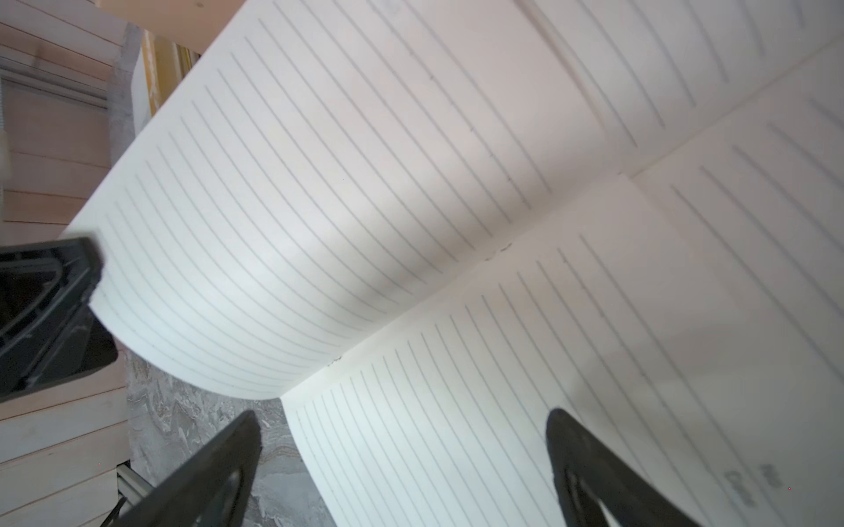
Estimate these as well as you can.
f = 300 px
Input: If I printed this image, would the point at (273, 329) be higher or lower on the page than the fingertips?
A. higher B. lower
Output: A. higher
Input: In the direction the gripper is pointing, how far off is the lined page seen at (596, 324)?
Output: 2.8 centimeters.
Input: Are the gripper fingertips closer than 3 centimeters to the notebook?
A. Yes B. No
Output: B. No
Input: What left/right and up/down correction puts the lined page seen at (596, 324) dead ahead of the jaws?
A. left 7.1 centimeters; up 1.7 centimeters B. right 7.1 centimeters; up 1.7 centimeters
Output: B. right 7.1 centimeters; up 1.7 centimeters
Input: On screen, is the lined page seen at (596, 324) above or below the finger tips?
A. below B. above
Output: B. above
